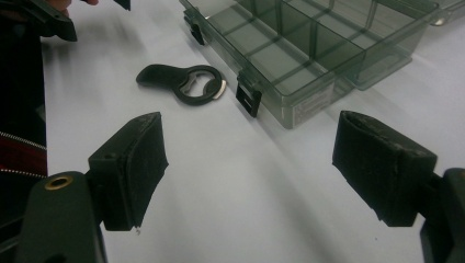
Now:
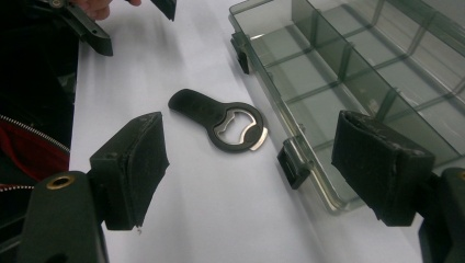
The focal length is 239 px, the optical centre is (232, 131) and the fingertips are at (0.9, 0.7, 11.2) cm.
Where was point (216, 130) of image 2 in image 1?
[182, 90]
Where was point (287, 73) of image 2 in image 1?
[237, 39]
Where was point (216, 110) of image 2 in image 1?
[179, 74]
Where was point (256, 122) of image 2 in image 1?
[214, 77]
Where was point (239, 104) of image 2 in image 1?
[198, 67]
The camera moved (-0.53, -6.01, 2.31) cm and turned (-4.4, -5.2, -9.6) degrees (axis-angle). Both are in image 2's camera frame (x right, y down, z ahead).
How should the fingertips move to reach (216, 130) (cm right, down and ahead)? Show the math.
Same point in image 1: (182, 90)
Lens distortion: small
Corrected for the turn = (182, 90) rotated by (4.4, 5.2, 9.6) degrees = (213, 66)
Disparity in y = 66 - 130 = -64 px
Pixels from centre = 66 - 131 = -65 px
Depth = (focal length * move down - pixels from centre * move ahead) / disparity = (239 * (-6.01) - (-65) * 2.31) / (-64) = (-1436.39 - (-150.15)) / (-64) = -1286.24 / (-64) = 20.1 cm
Right of the camera = (x - centre x) * depth / focal length = (216 - 232) * 20.1 / 239 = -1.3 cm
Down from the camera = (y - centre y) * depth / focal length = (130 - 131) * 20.1 / 239 = -0.1 cm
From the fingertips = (right, down, depth) - fingertips = (-1.3, -0.1, 20.1) - (0.9, 0.7, 11.2) = (-2.2, -0.8, 8.9) cm
If I closed now, would that point be between the fingertips? no
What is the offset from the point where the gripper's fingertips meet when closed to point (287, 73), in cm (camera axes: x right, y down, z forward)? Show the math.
Same point in image 1: (237, 39)
Lens distortion: small
Corrected for the turn = (237, 39) rotated by (4.4, 5.2, 9.6) degrees = (277, 20)
Disparity in y = 20 - 73 = -53 px
Pixels from centre = 20 - 131 = -111 px
Depth = (focal length * move down - pixels from centre * move ahead) / disparity = (239 * (-6.01) - (-111) * 2.31) / (-53) = (-1436.39 - (-256.41)) / (-53) = -1179.98 / (-53) = 22.3 cm
Right of the camera = (x - centre x) * depth / focal length = (287 - 232) * 22.3 / 239 = 5.1 cm
Down from the camera = (y - centre y) * depth / focal length = (73 - 131) * 22.3 / 239 = -5.4 cm
From the fingertips = (right, down, depth) - fingertips = (5.1, -5.4, 22.3) - (0.9, 0.7, 11.2) = (4.2, -6.1, 11.1) cm
If I closed now, would that point be between the fingertips? no
